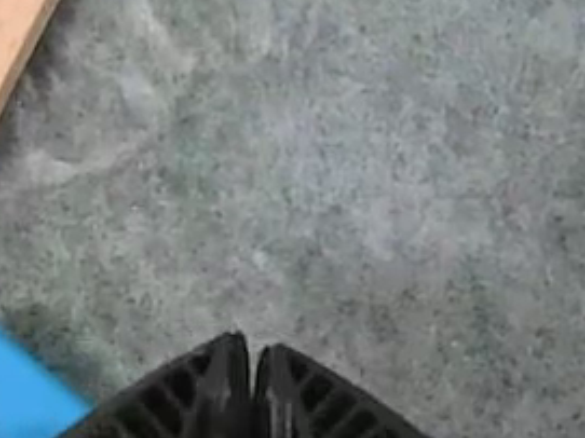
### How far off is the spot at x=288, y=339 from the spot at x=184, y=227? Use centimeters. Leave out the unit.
2.7

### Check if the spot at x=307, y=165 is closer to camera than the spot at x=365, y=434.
No.

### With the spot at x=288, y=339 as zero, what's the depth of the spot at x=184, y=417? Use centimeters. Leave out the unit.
-5.9

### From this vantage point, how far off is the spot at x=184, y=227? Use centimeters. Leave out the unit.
17.2

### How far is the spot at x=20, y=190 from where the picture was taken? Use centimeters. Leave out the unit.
16.6

